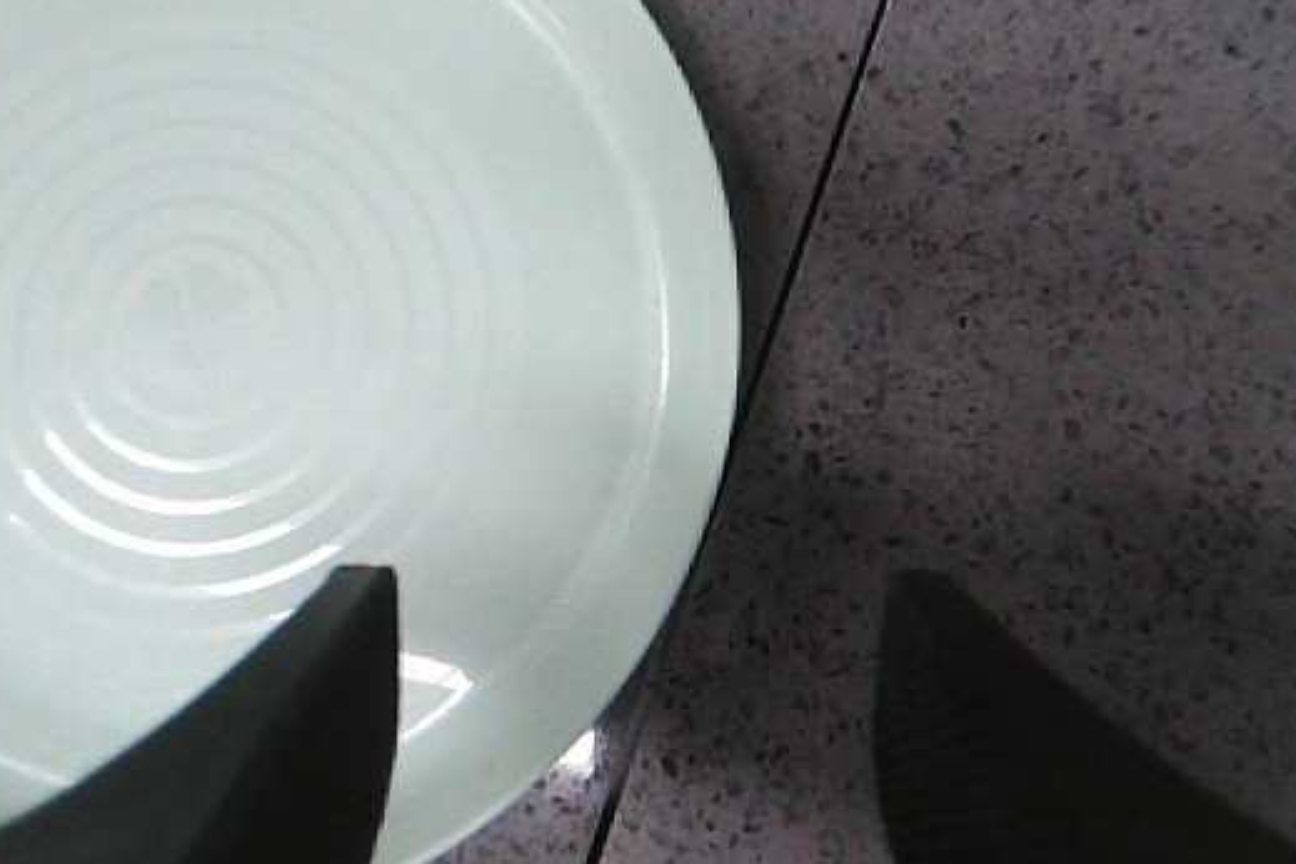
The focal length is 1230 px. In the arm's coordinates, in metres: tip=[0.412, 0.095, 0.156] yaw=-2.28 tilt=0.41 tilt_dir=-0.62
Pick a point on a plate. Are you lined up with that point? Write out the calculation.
Plate: at (290, 238)
Going straight down, the gripper lands at: (652, 551)
Error right in the image ≈ -0.064 m
Error up in the image ≈ 0.050 m
Image right, in the arm's axes = (cos(yaw), sin(yaw)) = (cos(-2.28), sin(-2.28)) = (-0.651, -0.759)
Image up, in the arm's axes = (-sin(yaw), cos(yaw)) = (0.759, -0.651)
Move = error right × image right + error up × image up = -0.064 × (-0.651, -0.759) + 0.050 × (0.759, -0.651) = (0.080, 0.016) m
New position = tip + move = (0.412, 0.095) + (0.080, 0.016) = (0.492, 0.111) m
Distance to move = √(0.080² + 0.016²) = 0.082 m
Lined up (within 0.02 m)? 0.082 ≥ 0.02, so no
